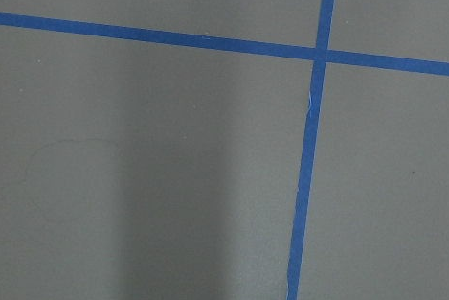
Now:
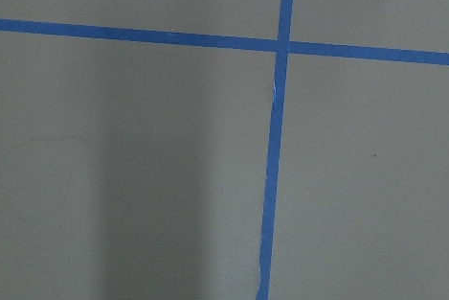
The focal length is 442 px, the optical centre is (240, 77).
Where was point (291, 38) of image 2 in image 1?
[330, 47]
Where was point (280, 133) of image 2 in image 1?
[315, 145]
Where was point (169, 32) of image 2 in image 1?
[203, 35]
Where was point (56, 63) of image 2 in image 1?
[87, 64]
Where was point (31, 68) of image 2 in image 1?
[60, 68]
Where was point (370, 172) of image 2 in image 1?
[407, 189]
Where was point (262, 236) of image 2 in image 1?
[291, 250]
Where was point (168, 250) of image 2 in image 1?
[194, 260]
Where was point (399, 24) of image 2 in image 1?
[445, 36]
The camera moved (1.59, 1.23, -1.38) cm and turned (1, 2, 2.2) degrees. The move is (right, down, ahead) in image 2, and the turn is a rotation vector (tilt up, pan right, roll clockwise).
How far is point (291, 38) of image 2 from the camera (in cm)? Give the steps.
Match in image 1: (330, 47)
Lens distortion: small
Corrected for the turn = (330, 47) rotated by (-1, -2, -2.2) degrees = (313, 52)
Shift in x = 313 - 291 = 22 px
Pixels from centre = 313 - 240 = 73 px
Depth = (focal length · move right - pixels from centre · move ahead) / shift = (442 · 1.59 - 73 · (-1.38)) / 22 = (702.78 - (-100.74)) / 22 = 803.52 / 22 = 36.5 cm
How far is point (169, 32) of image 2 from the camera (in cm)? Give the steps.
Match in image 1: (203, 35)
Lens distortion: small
Corrected for the turn = (203, 35) rotated by (-1, -2, -2.2) degrees = (186, 44)
Shift in x = 186 - 169 = 17 px
Pixels from centre = 186 - 240 = -54 px
Depth = (focal length · move right - pixels from centre · move ahead) / shift = (442 · 1.59 - (-54) · (-1.38)) / 17 = (702.78 - 74.52) / 17 = 628.26 / 17 = 37.0 cm
